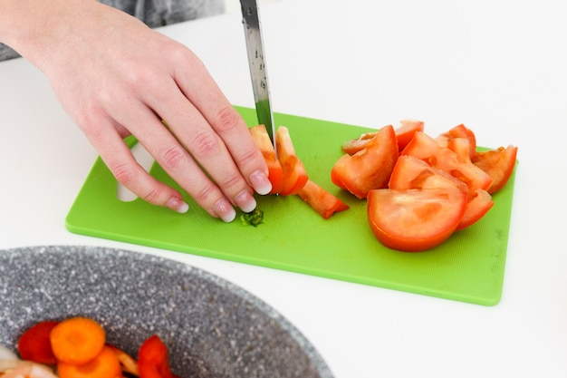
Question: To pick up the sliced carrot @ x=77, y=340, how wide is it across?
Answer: 3 cm.

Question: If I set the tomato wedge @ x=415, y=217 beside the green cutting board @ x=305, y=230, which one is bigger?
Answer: The green cutting board.

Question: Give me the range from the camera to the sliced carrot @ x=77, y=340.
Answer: 60 cm.

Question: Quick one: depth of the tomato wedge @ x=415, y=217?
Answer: 76 cm.

